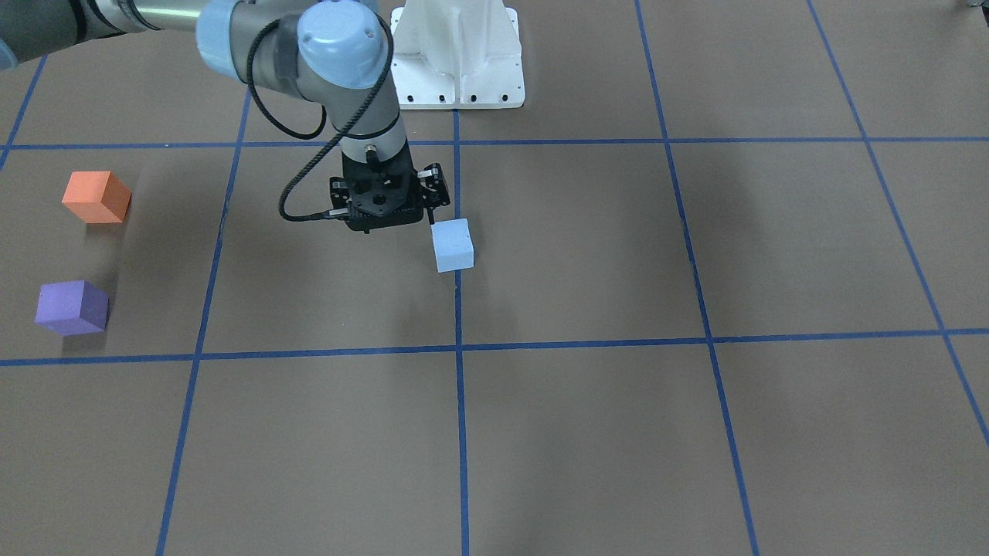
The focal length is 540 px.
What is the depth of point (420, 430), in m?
0.780
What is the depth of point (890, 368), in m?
0.852
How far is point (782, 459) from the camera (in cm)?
78.4
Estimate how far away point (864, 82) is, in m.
1.117
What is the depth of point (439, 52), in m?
0.996
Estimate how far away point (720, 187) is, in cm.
98.0
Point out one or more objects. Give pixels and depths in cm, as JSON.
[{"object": "purple foam block", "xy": [76, 307], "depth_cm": 77.0}]
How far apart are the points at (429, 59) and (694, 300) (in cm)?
66.9
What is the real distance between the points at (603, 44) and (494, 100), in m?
0.289
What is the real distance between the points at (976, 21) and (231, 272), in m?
1.630
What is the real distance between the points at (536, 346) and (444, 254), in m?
0.205
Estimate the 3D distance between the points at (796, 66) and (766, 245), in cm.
45.9
